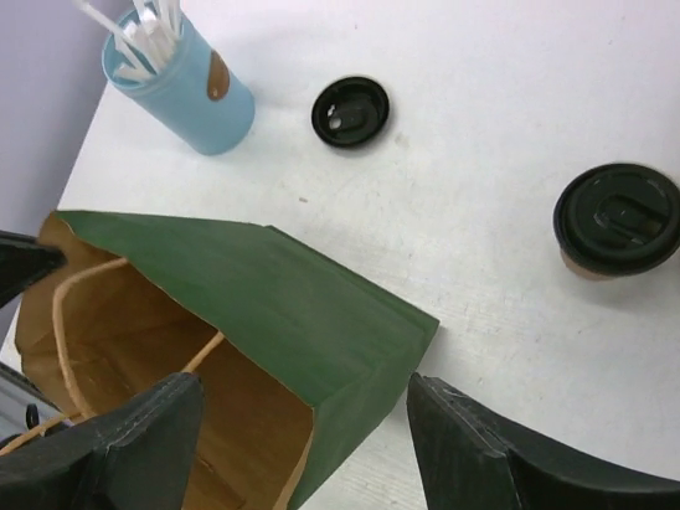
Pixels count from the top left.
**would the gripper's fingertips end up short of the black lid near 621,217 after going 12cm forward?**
yes

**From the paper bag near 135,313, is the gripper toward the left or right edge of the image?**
right

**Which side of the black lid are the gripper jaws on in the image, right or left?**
left

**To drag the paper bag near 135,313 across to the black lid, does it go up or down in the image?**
up

